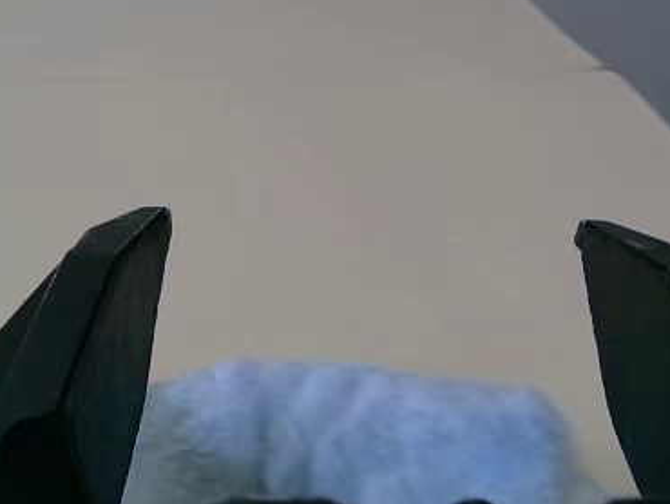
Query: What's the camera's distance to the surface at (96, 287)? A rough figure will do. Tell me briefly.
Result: The z-distance from the camera to the surface at (96, 287) is 4 inches.
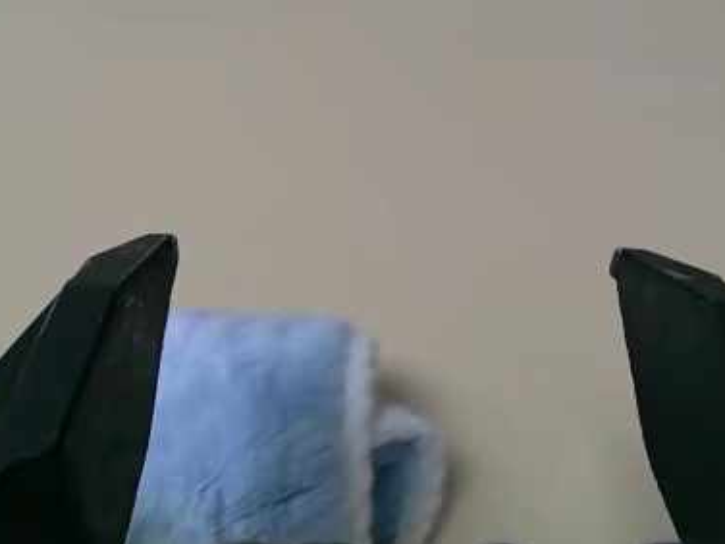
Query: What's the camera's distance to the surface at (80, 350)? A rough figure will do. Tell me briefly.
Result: The z-distance from the camera to the surface at (80, 350) is 3 inches.
